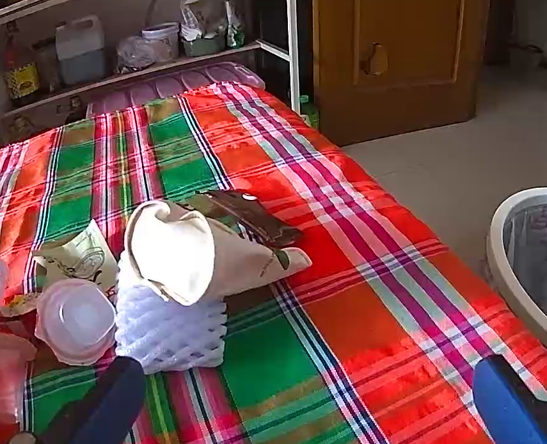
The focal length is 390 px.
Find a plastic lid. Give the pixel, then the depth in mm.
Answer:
(75,320), 158 mm

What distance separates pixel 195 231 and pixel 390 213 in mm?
157

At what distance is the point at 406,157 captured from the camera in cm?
135.2

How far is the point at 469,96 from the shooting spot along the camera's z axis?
1497 mm

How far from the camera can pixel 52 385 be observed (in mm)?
173

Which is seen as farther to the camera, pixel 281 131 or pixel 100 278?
pixel 281 131

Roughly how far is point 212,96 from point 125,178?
0.187 meters

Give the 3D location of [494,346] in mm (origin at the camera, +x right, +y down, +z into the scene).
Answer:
(113, 63, 171)

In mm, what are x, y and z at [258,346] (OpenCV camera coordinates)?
(-8, 61, 187)

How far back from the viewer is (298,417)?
0.509 feet

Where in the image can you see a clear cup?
[0,374]

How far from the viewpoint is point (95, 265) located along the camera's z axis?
0.236 metres

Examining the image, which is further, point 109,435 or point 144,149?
point 144,149

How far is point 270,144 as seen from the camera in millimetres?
355

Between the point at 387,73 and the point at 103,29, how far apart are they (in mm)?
1008

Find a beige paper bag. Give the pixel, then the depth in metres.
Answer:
(199, 253), 0.153 metres

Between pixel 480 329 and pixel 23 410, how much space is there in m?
0.247

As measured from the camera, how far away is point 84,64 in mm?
1073

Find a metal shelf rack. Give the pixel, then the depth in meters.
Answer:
[291,7], 0.960 meters

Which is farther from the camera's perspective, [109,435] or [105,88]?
[105,88]

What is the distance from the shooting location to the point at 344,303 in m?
0.205

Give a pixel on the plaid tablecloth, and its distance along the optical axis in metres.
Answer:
[346,381], 0.167 metres
